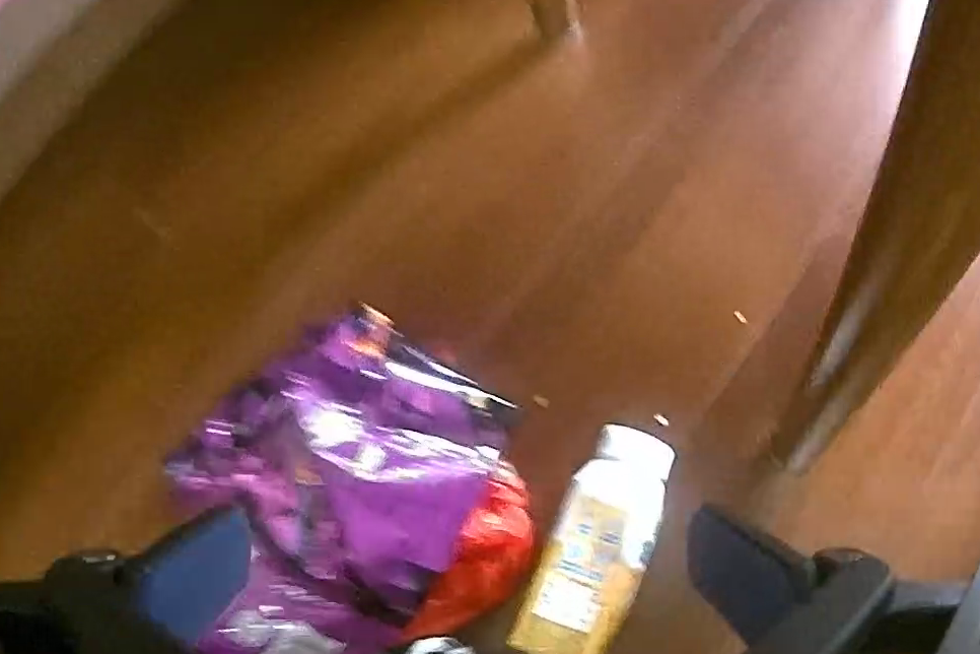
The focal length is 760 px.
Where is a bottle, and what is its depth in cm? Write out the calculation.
Position in the image: (592, 551)
Edge pixels: (552, 530), (647, 569)
Size in pixels = √((647 − 552)² + (569 − 530)²) = 103 px
True size ≈ 5.6 cm
Depth = focal length × true size / size in pixels = 760 × 5.6 / 103 = 41.3 cm
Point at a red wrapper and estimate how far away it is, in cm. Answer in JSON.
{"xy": [481, 567], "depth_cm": 39.0}
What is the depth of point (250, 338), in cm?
55.1
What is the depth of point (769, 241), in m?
0.466
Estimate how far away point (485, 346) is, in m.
0.495
